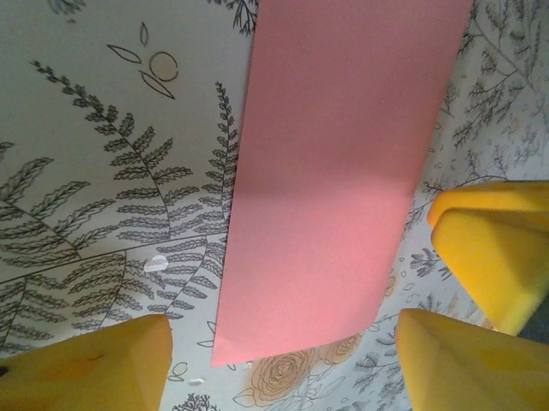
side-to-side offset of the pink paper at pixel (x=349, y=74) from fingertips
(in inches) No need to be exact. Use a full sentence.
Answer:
Measured sideways from the fingers, the position of the pink paper at pixel (x=349, y=74) is 1 inch right.
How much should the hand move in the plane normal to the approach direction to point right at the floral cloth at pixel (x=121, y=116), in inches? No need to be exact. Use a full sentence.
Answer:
The sideways and vertical offset from the gripper's axis to the floral cloth at pixel (x=121, y=116) is 2 inches to the left and 2 inches up.
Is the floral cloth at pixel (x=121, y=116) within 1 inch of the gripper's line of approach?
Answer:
No.
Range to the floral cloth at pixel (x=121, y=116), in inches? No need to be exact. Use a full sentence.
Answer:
The photo places the floral cloth at pixel (x=121, y=116) at a depth of 3 inches.
